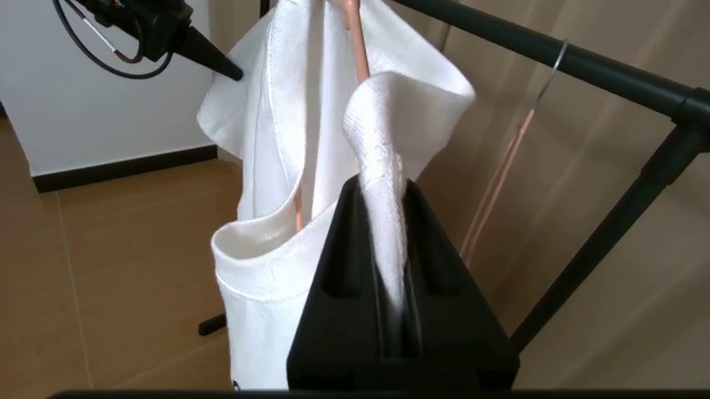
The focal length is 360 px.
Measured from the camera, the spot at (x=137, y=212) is 162 cm away.
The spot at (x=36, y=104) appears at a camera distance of 145 cm.
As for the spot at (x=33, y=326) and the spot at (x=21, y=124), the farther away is the spot at (x=21, y=124).
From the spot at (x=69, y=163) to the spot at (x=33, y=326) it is 81 cm.
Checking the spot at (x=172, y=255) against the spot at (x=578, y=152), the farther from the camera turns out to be the spot at (x=172, y=255).
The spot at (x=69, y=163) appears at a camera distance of 163 cm.
